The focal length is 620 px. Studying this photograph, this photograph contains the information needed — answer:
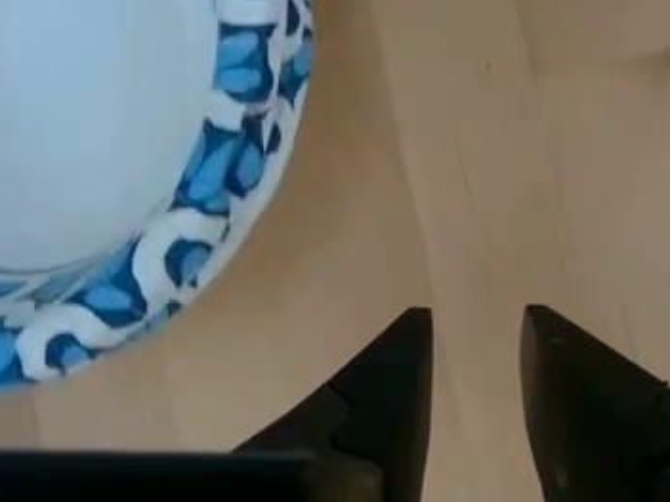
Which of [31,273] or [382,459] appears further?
[31,273]

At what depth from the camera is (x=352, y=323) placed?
0.201 m

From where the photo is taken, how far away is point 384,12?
0.200 metres

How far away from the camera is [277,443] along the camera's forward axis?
62 mm

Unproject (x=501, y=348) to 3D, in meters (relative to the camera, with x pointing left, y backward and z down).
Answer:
(-0.053, -0.191, 0.031)

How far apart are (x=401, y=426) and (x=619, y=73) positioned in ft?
0.536

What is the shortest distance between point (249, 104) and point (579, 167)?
0.344 feet

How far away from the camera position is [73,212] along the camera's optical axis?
20.2cm

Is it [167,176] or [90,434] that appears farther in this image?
[90,434]

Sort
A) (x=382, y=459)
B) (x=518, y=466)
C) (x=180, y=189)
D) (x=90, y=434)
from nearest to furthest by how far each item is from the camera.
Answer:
(x=382, y=459) < (x=180, y=189) < (x=518, y=466) < (x=90, y=434)

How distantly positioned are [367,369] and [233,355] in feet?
0.448

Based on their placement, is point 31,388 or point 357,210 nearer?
point 357,210

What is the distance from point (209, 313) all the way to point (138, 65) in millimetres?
83

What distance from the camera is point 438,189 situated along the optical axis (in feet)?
0.642

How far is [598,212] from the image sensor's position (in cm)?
18.5

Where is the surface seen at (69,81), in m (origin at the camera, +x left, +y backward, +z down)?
(0.086, -0.214, -0.056)

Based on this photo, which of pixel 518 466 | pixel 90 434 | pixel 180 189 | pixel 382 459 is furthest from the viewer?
pixel 90 434

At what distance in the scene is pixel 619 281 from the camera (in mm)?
183

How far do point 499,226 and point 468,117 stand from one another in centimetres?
3.6

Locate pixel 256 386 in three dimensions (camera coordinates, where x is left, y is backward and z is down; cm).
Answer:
(2.4, -20.7, 4.4)

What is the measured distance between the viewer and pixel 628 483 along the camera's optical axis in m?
0.060

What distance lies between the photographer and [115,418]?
217 millimetres

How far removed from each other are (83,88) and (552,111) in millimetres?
153
